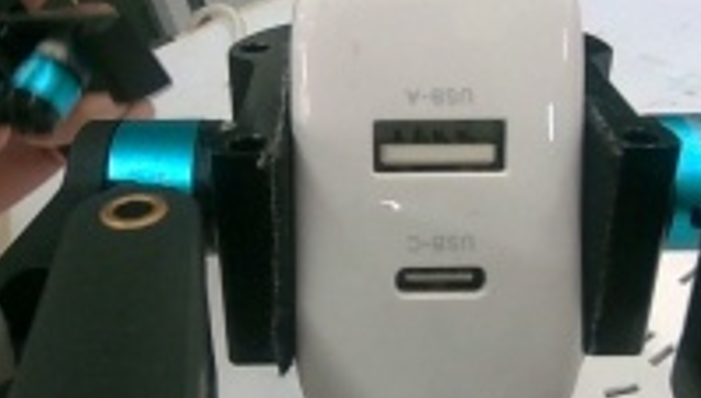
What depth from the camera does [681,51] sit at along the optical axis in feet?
1.153

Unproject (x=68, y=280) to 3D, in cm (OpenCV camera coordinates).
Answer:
(-2.4, 0.7, 6.5)

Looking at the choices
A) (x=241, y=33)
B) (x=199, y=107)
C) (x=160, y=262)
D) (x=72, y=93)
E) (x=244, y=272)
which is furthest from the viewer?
(x=241, y=33)

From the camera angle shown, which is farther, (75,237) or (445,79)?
(445,79)

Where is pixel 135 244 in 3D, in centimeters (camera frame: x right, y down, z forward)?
(-2.0, 0.4, 7.1)

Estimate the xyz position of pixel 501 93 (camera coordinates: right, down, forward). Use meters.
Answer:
(0.018, -0.013, 0.092)

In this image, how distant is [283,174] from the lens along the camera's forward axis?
0.089 metres

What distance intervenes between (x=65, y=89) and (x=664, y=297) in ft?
0.508

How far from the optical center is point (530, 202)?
0.306 feet

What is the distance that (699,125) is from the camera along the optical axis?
91 millimetres

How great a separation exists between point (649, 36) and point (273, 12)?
0.992 feet

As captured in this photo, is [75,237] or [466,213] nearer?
[75,237]

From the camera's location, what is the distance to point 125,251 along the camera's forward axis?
0.070 metres

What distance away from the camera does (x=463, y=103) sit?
0.303 ft

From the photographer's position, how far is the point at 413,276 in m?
0.096

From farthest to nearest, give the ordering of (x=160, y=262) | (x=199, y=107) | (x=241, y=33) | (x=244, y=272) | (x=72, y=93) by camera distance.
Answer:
1. (x=241, y=33)
2. (x=199, y=107)
3. (x=72, y=93)
4. (x=244, y=272)
5. (x=160, y=262)

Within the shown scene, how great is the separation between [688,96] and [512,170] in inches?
10.30

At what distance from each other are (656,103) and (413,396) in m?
0.265

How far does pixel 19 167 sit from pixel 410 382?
0.750 feet

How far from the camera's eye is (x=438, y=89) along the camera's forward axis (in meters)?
0.092

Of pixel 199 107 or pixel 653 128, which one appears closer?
pixel 653 128

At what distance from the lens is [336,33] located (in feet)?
0.301
